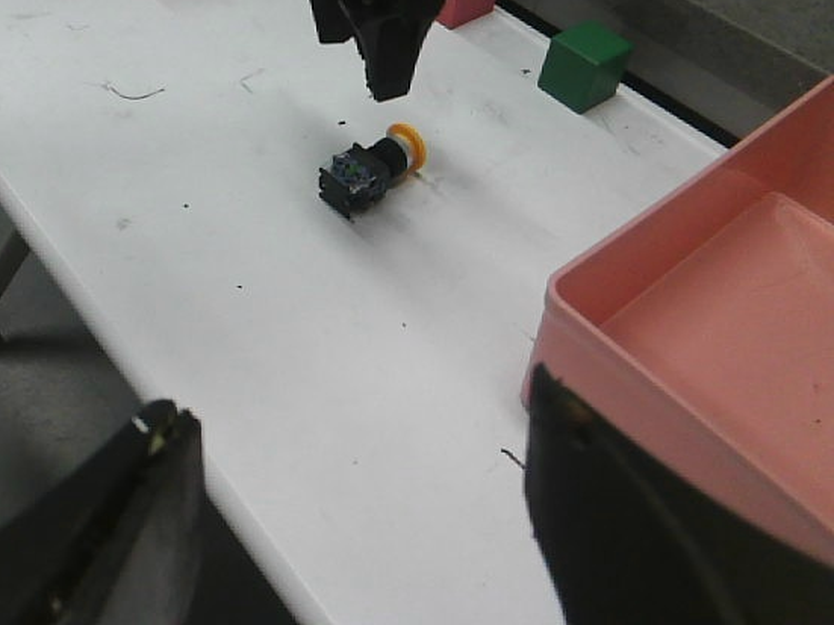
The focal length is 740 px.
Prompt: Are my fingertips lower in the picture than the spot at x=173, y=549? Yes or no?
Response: No.

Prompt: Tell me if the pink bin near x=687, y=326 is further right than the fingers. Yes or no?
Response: yes

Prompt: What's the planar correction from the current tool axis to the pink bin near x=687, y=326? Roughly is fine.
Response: 8 inches right; 6 inches down.

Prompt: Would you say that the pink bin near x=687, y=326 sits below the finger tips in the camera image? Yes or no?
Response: No.

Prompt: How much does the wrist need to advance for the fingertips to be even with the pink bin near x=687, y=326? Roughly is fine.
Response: Approximately 13 inches.

